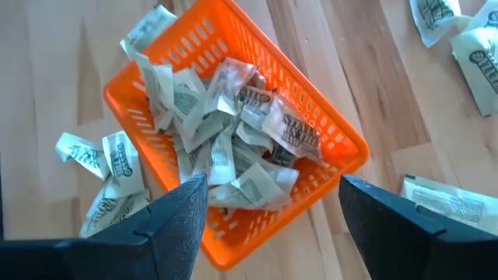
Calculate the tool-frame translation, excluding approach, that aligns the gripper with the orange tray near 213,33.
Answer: 4.1 centimeters to the left; 6.5 centimeters up
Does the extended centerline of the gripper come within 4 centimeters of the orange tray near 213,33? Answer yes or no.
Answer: No
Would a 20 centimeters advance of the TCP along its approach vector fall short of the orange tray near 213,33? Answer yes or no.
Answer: No
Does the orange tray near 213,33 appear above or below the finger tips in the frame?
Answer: Above
